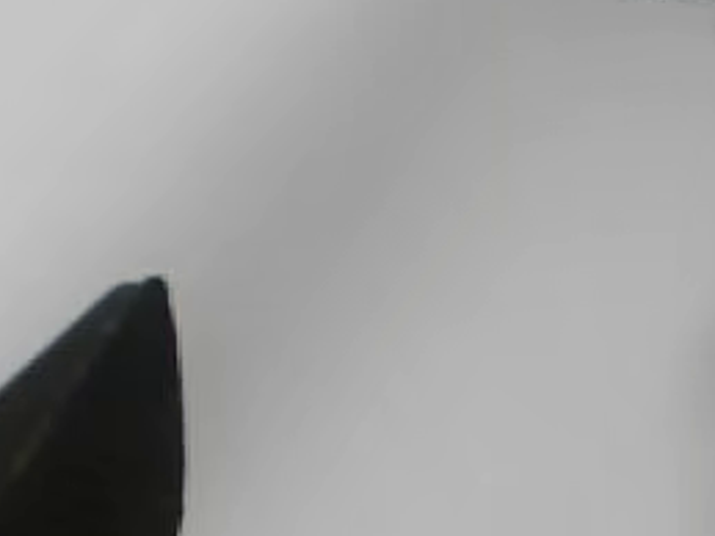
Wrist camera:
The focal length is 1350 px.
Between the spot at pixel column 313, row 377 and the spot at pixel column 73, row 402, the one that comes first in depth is the spot at pixel column 73, row 402.
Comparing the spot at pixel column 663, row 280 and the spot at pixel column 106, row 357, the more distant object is the spot at pixel column 663, row 280.
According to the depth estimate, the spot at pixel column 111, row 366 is 104 millimeters from the camera.
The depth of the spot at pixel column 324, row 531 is 279 millimeters.
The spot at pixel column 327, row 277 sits 293 millimeters from the camera.
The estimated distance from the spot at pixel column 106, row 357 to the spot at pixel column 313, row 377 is 185 millimeters.
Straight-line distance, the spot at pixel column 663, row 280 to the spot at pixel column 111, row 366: 175 millimeters.
